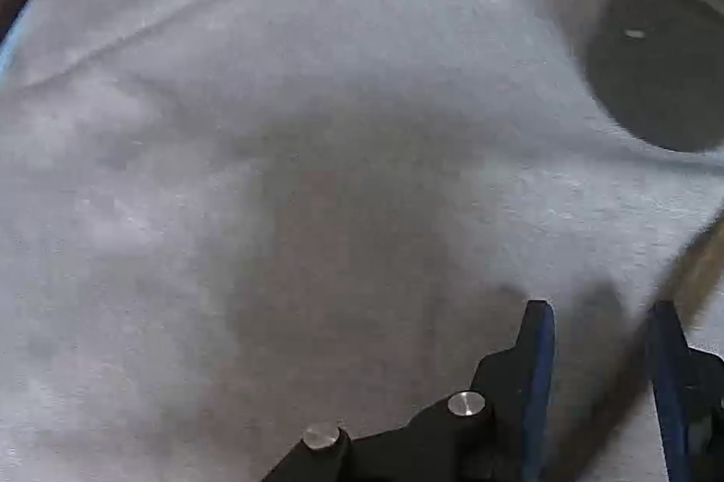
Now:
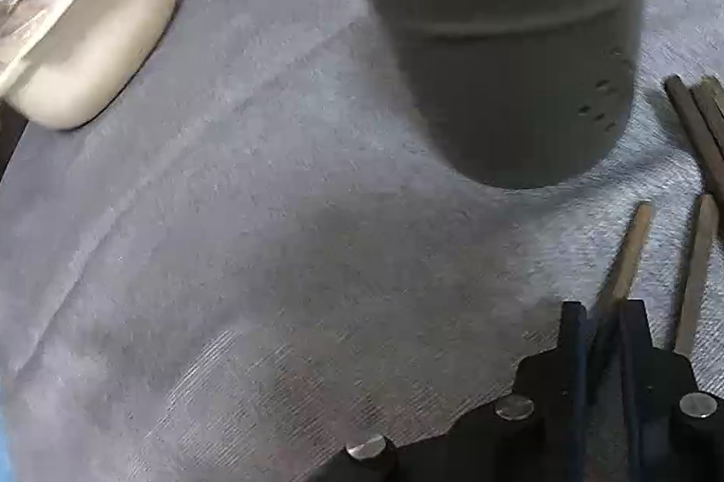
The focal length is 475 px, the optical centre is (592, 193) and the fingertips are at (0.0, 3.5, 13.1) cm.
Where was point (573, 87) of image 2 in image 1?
out of view
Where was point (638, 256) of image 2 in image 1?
out of view
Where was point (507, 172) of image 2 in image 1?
[643, 121]
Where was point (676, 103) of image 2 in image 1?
out of view
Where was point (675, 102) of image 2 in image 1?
out of view
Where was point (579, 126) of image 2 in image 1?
[720, 116]
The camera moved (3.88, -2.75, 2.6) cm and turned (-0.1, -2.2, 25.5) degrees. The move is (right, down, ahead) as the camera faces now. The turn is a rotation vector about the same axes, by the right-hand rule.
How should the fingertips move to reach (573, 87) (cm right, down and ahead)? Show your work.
Same point in image 1: out of view, so can't triangulate
Estimated depth ≈ 11.6 cm
Right of the camera = (x - centre x) · depth / focal length = (573 - 592) · 11.6 / 475 = -0.5 cm
Down from the camera = (y - centre y) · depth / focal length = (87 - 193) · 11.6 / 475 = -2.6 cm
From the fingertips = (right, down, depth) - fingertips = (-0.5, -2.6, 11.6) - (0.0, 3.5, 13.1) = (-0.5, -6.1, -1.5) cm
Would closing now pinch that exact spot? no
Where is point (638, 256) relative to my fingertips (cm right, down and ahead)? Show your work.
Same point in image 1: out of view, so can't triangulate
Estimated depth ≈ 13.9 cm
Right of the camera = (x - centre x) · depth / focal length = (638 - 592) · 13.9 / 475 = 1.3 cm
Down from the camera = (y - centre y) · depth / focal length = (256 - 193) · 13.9 / 475 = 1.8 cm
From the fingertips = (right, down, depth) - fingertips = (1.3, 1.8, 13.9) - (0.0, 3.5, 13.1) = (1.3, -1.7, 0.8) cm
Would closing now pinch that exact spot? maybe
